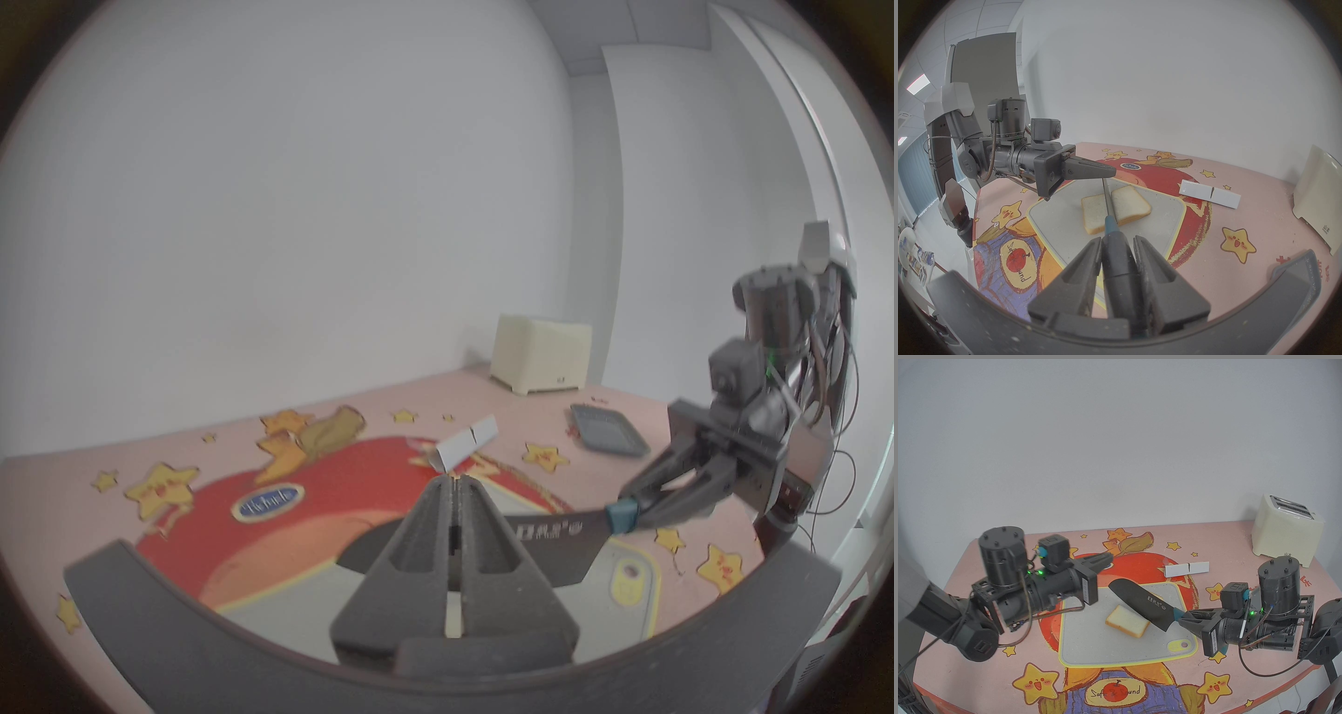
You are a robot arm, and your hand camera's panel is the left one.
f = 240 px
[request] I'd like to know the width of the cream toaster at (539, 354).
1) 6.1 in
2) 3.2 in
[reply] 1
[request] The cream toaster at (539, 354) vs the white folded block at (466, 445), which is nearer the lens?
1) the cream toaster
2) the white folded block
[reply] 2
